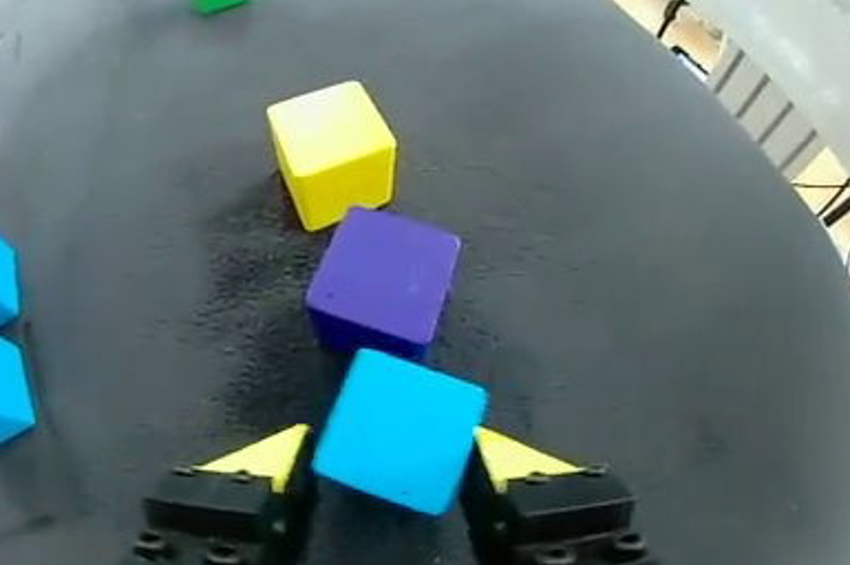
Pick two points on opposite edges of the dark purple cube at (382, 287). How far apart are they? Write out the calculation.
True size ≈ 3.1 cm
Edge pixels: (318, 266), (441, 307)
Size in the image = √((441 - 318)² + (307 - 266)²) = 130 px
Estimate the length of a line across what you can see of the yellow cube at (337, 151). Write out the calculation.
True size ≈ 3.3 cm
Edge pixels: (282, 173), (391, 131)
Size in the image = √((391 - 282)² + (173 - 131)²) = 117 px
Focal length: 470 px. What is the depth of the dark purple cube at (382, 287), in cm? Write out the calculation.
Depth = focal length × true size / size in the image = 470 × 3.1 / 130 = 11.2 cm
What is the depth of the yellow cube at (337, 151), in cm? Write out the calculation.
Depth = focal length × true size / size in the image = 470 × 3.3 / 117 = 13.3 cm
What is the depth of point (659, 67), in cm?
20.2
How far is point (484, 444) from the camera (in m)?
0.096
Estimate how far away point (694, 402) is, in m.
0.126
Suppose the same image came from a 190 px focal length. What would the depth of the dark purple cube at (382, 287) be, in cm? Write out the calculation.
Depth = focal length × true size / size in the image = 190 × 3.1 / 130 = 4.5 cm
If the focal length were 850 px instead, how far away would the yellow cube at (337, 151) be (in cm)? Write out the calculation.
Depth = focal length × true size / size in the image = 850 × 3.3 / 117 = 24.0 cm
